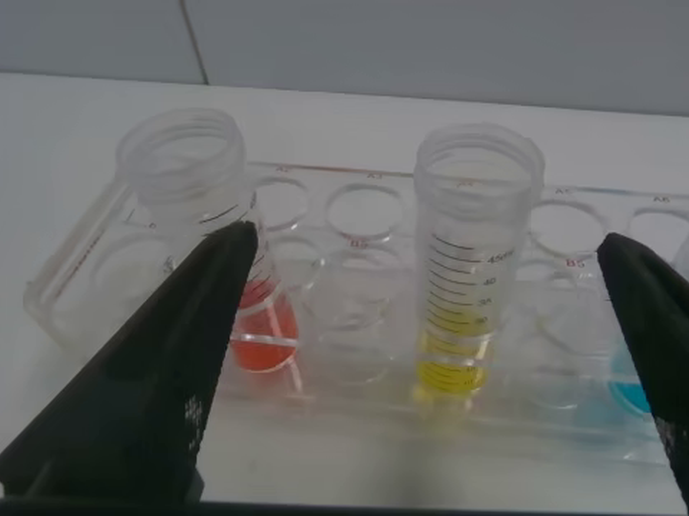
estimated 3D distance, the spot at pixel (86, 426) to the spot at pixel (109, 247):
218 mm.
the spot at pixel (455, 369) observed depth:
153 mm.
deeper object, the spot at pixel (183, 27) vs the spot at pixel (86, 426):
The spot at pixel (183, 27).
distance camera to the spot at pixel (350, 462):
181 mm.
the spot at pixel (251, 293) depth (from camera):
148 mm.
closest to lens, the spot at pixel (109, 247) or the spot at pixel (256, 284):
The spot at pixel (256, 284).
